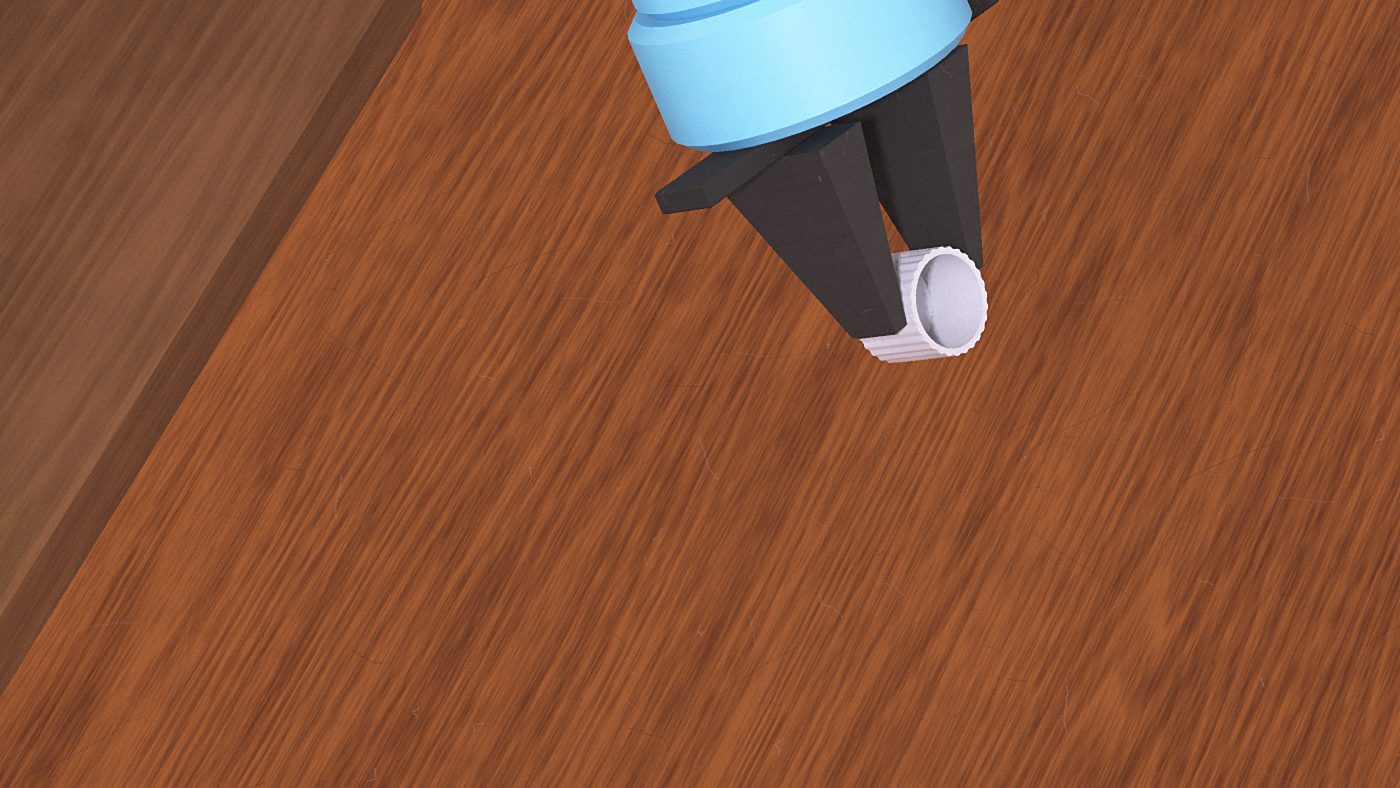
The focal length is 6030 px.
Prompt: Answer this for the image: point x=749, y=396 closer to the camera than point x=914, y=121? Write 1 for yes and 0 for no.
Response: 0

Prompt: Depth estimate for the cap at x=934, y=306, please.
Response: 1.53m

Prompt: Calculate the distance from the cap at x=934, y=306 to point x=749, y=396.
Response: 1.19m

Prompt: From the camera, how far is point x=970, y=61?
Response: 2.86m

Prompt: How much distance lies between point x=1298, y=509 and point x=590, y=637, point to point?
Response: 0.32m

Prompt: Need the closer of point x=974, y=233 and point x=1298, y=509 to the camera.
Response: Point x=974, y=233

